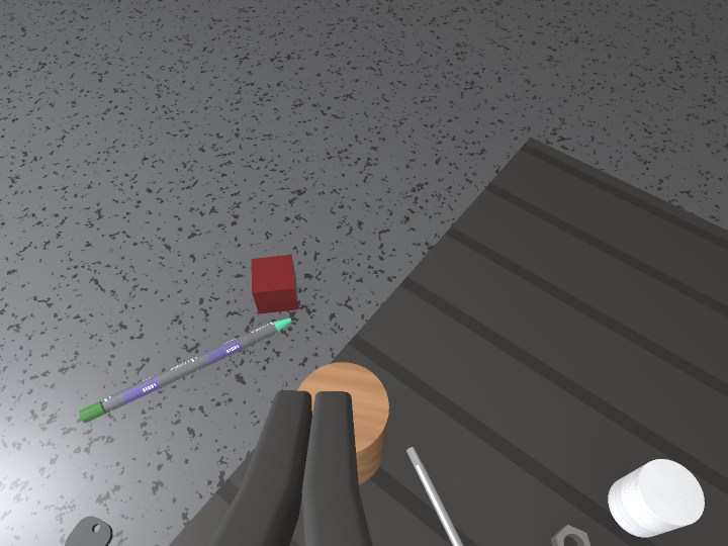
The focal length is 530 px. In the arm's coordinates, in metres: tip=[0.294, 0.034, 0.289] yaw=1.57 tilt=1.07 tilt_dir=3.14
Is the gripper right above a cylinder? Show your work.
Cylinder: at (364, 408)
Where the gripper would land if lowered vertically: (341, 542)
Error right in the image ≈ 0.011 m
Error up in the image ≈ 0.048 m
Image right, in the arm's axes = (cos(yaw), sin(yaw)) = (cos(1.57), sin(1.57)) = (0.001, 1.000)
Image up, in the arm's axes = (-sin(yaw), cos(yaw)) = (-1.000, 0.001)
Move = error right × image right + error up × image up = 0.011 × (0.001, 1.000) + 0.048 × (-1.000, 0.001) = (-0.048, 0.011) m
Target = tip + move = (0.294, 0.034) + (-0.048, 0.011) = (0.246, 0.045) m
Length of the move = √((-0.048)² + 0.011²) = 0.049 m
Lined up (within 0.02 m)? 0.049 ≥ 0.02, so no
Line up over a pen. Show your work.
Pen: at (181, 370)
Where the gripper would land if lowered vertically: (341, 542)
Error right in the image ≈ -0.098 m
Error up in the image ≈ 0.090 m
Image right, in the arm's axes = (cos(yaw), sin(yaw)) = (cos(1.57), sin(1.57)) = (0.001, 1.000)
Image up, in the arm's axes = (-sin(yaw), cos(yaw)) = (-1.000, 0.001)
Move = error right × image right + error up × image up = -0.098 × (0.001, 1.000) + 0.090 × (-1.000, 0.001) = (-0.090, -0.098) m
Target = tip + move = (0.294, 0.034) + (-0.090, -0.098) = (0.204, -0.064) m
Length of the move = √((-0.090)² + (-0.098)²) = 0.133 m
Lined up already (within 0.02 m)? 0.133 ≥ 0.02, so no
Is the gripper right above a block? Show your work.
Block: at (274, 284)
Where the gripper would land if lowered vertically: (341, 542)
Error right in the image ≈ -0.046 m
Error up in the image ≈ 0.140 m
Image right, in the arm's axes = (cos(yaw), sin(yaw)) = (cos(1.57), sin(1.57)) = (0.001, 1.000)
Image up, in the arm's axes = (-sin(yaw), cos(yaw)) = (-1.000, 0.001)
Move = error right × image right + error up × image up = -0.046 × (0.001, 1.000) + 0.140 × (-1.000, 0.001) = (-0.140, -0.046) m
Target = tip + move = (0.294, 0.034) + (-0.140, -0.046) = (0.154, -0.012) m
Length of the move = √((-0.140)² + (-0.046)²) = 0.147 m
Lined up (within 0.02 m)? 0.147 ≥ 0.02, so no
